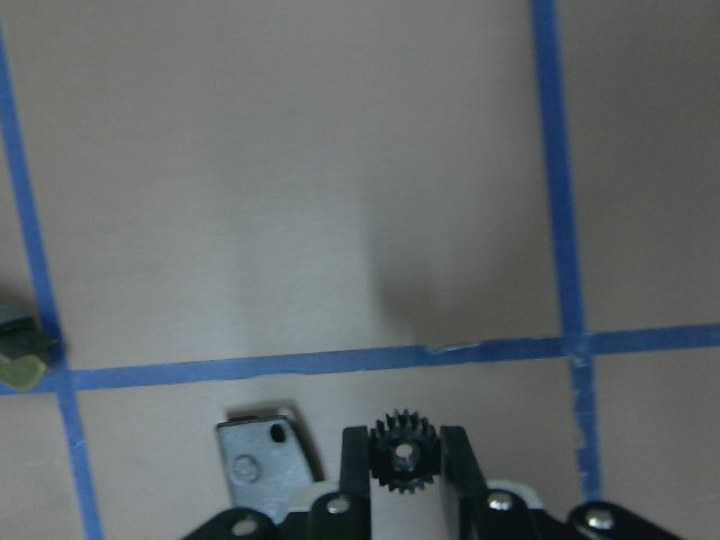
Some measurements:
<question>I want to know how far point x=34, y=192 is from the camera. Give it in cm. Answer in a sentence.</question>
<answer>The distance between the lens and point x=34, y=192 is 24.1 centimeters.</answer>
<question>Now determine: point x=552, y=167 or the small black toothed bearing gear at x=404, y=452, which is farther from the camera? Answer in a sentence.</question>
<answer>Depth comparison of point x=552, y=167 and the small black toothed bearing gear at x=404, y=452: the farther is point x=552, y=167.</answer>
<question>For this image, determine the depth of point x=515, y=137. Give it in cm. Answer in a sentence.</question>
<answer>From where the picture was taken, point x=515, y=137 is about 21.4 centimeters away.</answer>
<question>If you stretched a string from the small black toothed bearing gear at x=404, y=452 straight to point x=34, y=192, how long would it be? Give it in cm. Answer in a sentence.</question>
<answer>A straight line from the small black toothed bearing gear at x=404, y=452 to point x=34, y=192 would be 20.8 centimeters long.</answer>
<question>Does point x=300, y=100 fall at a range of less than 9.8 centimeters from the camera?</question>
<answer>no</answer>
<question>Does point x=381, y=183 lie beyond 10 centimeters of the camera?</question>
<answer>yes</answer>
